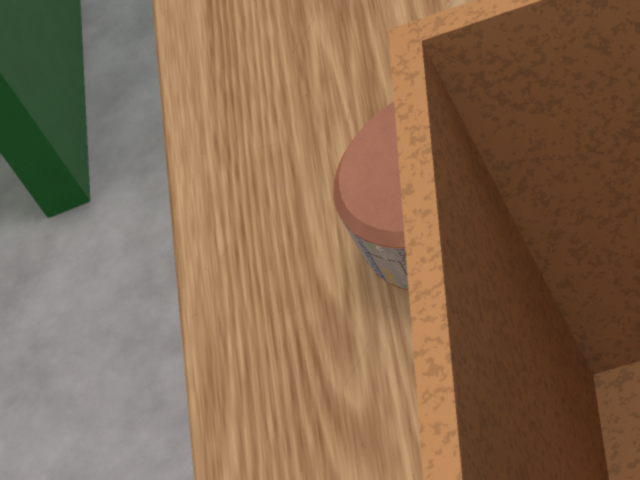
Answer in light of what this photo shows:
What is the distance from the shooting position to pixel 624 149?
0.71 m

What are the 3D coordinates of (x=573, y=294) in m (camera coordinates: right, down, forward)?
(0.085, 0.018, 0.757)

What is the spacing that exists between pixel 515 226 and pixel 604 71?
0.07 metres

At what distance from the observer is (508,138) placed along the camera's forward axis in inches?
27.75

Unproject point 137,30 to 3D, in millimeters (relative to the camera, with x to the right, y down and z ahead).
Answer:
(-202, -232, 2494)

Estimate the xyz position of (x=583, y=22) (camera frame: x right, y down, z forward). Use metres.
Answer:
(0.079, -0.065, 0.672)

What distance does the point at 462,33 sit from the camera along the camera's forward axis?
2.211 ft

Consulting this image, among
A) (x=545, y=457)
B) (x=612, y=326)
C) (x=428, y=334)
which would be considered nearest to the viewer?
(x=428, y=334)

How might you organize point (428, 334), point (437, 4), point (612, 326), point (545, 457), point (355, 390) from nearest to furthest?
1. point (428, 334)
2. point (545, 457)
3. point (612, 326)
4. point (355, 390)
5. point (437, 4)

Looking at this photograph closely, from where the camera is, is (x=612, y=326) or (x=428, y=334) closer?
(x=428, y=334)

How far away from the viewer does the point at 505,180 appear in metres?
0.72

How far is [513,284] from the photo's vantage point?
2.287ft

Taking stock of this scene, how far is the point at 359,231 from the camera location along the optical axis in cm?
83.8

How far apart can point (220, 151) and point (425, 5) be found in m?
0.11

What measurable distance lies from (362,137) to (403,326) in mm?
78

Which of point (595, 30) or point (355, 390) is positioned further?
point (355, 390)

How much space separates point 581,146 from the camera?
70.8cm

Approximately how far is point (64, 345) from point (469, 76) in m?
1.55

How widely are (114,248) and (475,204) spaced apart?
160.7cm

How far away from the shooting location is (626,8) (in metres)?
0.67

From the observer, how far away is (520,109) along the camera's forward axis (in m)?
0.70

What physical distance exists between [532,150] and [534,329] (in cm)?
5.6

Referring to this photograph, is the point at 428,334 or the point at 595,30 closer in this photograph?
the point at 428,334
